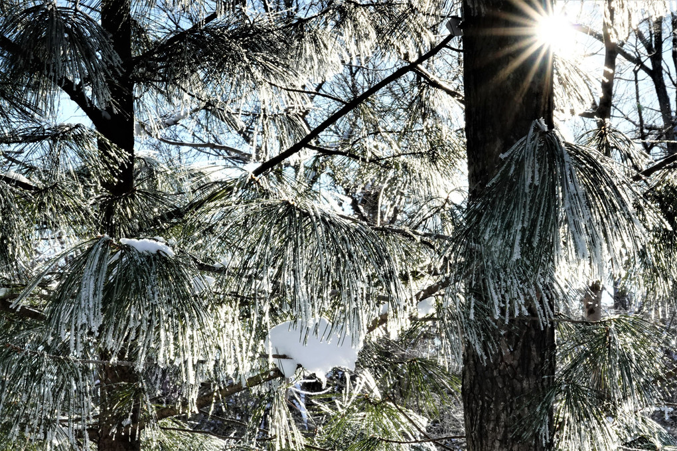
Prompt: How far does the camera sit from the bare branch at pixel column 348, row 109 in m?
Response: 1.176 m

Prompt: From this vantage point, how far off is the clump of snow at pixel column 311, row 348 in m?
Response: 1.224 m

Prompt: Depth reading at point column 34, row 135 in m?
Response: 1.139 m

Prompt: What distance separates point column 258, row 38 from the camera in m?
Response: 1.351 m

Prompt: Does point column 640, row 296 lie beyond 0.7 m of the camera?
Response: yes

